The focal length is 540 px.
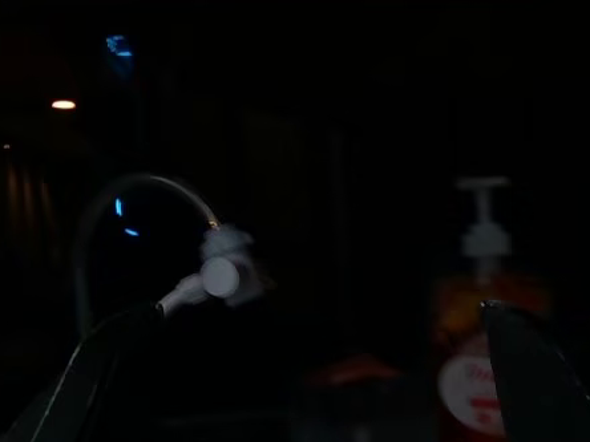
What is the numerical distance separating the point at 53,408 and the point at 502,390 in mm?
73

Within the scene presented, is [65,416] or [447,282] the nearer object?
[65,416]

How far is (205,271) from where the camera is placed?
1.247 feet

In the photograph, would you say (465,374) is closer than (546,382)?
No

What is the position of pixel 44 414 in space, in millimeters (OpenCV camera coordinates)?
(-34, 26, 70)

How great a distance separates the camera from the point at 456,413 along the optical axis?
381mm

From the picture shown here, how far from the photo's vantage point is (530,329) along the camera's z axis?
3.43 inches

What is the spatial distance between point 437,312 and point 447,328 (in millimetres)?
13

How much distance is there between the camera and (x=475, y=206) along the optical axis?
38.8cm

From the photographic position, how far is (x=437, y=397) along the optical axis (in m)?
0.392

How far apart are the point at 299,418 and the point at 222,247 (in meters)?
0.198

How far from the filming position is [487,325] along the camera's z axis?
0.332 feet

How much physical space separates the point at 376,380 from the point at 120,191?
27.9cm

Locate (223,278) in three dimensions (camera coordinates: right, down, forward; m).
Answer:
(-0.051, 0.040, 0.377)

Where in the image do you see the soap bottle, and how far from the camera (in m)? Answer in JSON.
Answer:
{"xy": [481, 433], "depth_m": 0.373}

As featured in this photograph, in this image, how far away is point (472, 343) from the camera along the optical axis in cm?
37.5

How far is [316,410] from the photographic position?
47.2cm

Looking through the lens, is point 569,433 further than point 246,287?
No
